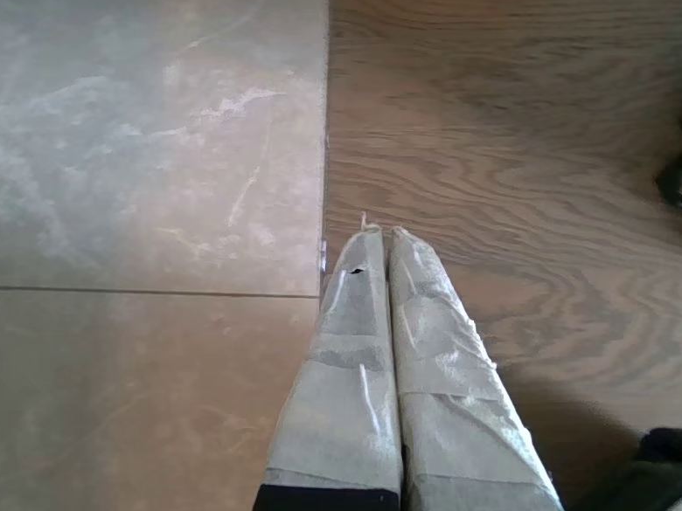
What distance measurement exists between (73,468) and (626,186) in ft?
2.225

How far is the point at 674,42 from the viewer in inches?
26.02

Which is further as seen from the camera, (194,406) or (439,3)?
(439,3)

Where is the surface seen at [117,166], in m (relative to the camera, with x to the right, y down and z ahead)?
(-0.252, -0.100, 0.637)

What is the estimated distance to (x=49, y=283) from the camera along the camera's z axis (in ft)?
2.023

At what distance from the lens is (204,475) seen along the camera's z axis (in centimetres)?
58.5

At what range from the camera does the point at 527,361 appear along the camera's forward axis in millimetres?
615

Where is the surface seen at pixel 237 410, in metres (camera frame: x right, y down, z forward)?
(-0.111, 0.165, 0.597)

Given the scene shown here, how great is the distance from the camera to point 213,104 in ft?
2.132

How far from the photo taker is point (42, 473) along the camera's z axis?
1.928 ft

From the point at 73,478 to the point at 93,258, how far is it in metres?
0.236

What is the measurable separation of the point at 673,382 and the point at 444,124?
0.377m

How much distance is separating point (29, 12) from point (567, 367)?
2.411 feet

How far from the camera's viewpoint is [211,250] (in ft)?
2.048

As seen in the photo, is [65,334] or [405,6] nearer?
[65,334]

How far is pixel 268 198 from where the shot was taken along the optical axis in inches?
25.00

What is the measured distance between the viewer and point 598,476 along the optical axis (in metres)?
0.597

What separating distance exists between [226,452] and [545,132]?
49.8cm

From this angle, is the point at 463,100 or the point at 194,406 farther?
the point at 463,100

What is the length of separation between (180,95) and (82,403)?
360 mm

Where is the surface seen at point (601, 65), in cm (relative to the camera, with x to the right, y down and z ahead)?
(29.7, -21.8, 65.9)
